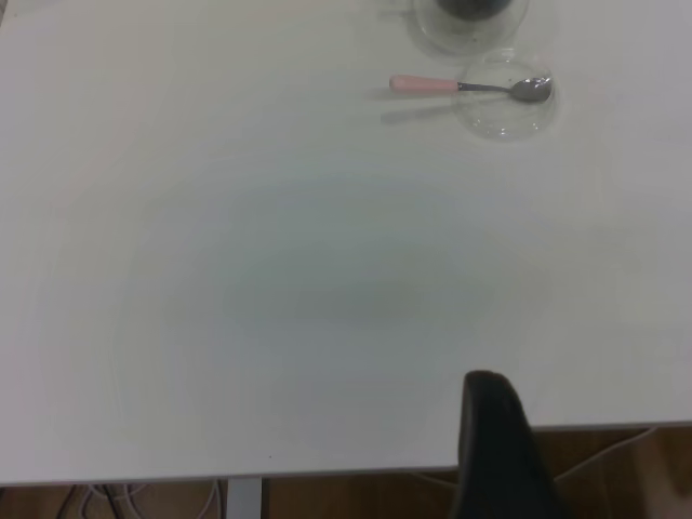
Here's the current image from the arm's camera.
**From the spot at pixel column 94, row 111, how far is the spot at pixel column 663, row 294?
a. 48.3 cm
b. 26.7 cm
c. 14.7 cm
d. 87.3 cm**
a

**Find the distance between the spot at pixel column 115, row 271 and the spot at pixel column 516, row 336.
a. 87.5 cm
b. 43.4 cm
c. 61.6 cm
d. 30.5 cm**
d

**is the camera less than 30 cm away from the spot at pixel column 516, row 336
a. Yes
b. No**
b

**Depth of the spot at pixel column 663, row 294 from the viewer?
a. 33.5 cm
b. 49.2 cm
c. 22.8 cm**
b

**I'm trying to tell which is farther from the camera, the spot at pixel column 80, row 396 or the spot at pixel column 94, row 111.
a. the spot at pixel column 80, row 396
b. the spot at pixel column 94, row 111**
b

**depth from camera for the spot at pixel column 115, row 271
a. 29.2 cm
b. 51.0 cm
c. 16.7 cm**
b

**Tell me the distance from the viewpoint to the spot at pixel column 100, row 428.
a. 446.8 cm
b. 45.9 cm
c. 209.3 cm
d. 98.1 cm**
b

